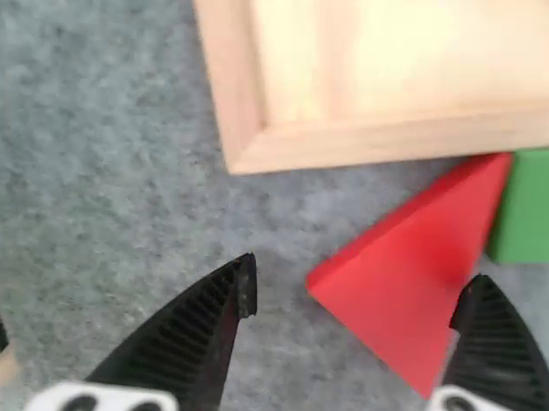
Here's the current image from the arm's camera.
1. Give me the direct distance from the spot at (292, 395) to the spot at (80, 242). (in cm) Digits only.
10.9
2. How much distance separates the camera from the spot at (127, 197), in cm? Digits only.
12.6
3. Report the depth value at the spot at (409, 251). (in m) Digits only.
0.128
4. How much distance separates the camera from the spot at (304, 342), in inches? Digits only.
6.3
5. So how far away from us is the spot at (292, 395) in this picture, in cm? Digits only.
17.4
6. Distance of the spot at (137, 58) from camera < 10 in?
yes
